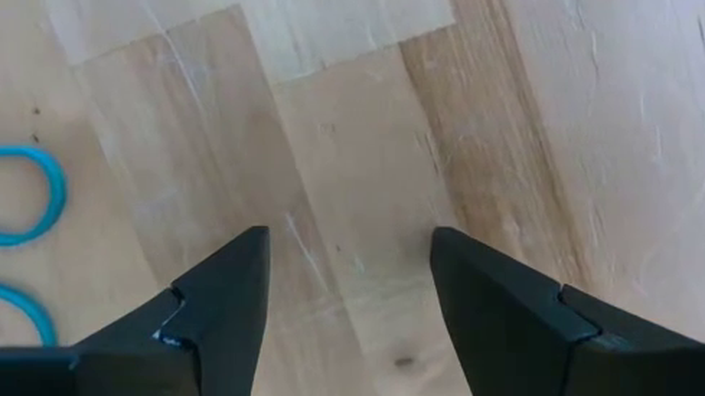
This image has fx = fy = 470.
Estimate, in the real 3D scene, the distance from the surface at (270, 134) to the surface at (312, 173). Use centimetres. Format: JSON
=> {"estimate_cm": 1.3}
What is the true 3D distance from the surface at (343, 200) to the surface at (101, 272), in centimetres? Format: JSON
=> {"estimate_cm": 6.4}
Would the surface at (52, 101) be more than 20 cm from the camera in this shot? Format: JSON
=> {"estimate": false}
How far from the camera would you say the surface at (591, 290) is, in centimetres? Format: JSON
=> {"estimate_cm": 11.5}
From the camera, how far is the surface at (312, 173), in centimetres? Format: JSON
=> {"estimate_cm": 10.9}
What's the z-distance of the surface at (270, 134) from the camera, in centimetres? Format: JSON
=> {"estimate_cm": 10.7}
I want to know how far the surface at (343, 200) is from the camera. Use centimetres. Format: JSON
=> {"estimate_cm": 11.1}
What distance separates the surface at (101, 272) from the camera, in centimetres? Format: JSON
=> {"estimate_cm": 11.4}
